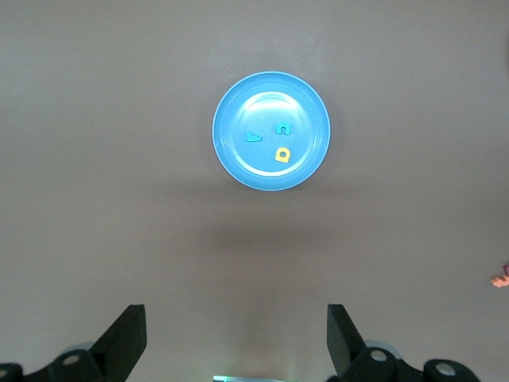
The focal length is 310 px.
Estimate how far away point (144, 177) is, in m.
0.57
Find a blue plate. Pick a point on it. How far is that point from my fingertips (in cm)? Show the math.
Where the fingertips would meet: pixel (237, 311), depth ≈ 16.4 cm
Blue plate: pixel (271, 125), depth ≈ 53.4 cm
Forward = object depth − fingertip depth = 53.4 − 16.4 = 37.0 cm
Right of the fingertips ≈ 3.6 cm
Down from the fingertips ≈ -18.2 cm
Straight-line distance = √(forward² + right² + down²) = √(37.0² + 3.6² + (-18.2)²) = 41.4 cm
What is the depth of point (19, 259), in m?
0.62
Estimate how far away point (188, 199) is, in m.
0.58
